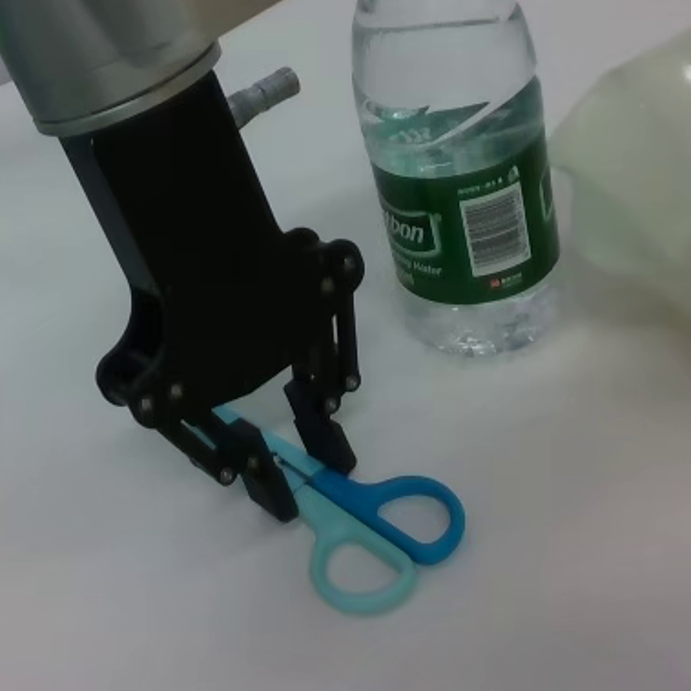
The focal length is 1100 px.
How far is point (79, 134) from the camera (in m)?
0.272
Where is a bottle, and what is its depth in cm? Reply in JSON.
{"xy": [445, 61], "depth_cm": 34.6}
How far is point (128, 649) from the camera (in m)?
0.338
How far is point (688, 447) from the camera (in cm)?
34.4
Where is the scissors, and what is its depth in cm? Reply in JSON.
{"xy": [340, 507], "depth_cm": 35.5}
